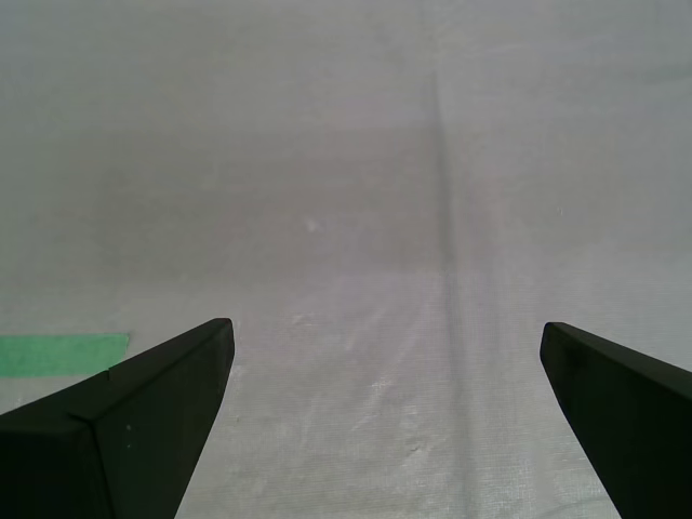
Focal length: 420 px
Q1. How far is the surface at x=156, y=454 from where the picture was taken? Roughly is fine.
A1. 0.07 metres

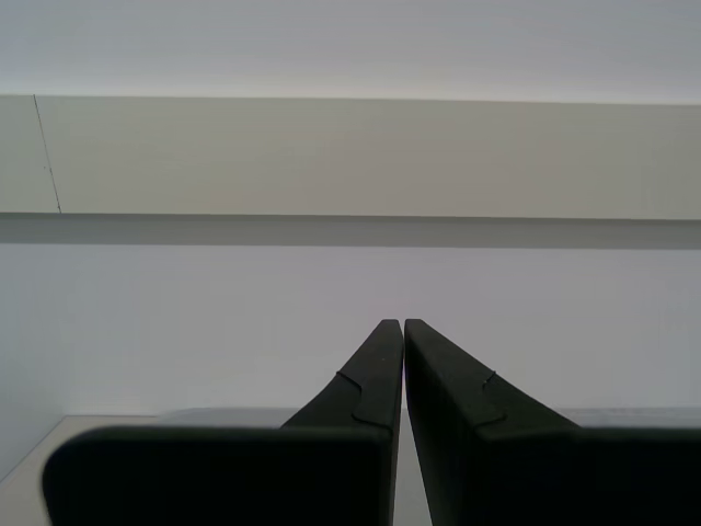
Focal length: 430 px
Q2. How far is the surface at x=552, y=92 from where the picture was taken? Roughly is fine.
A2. 0.43 metres

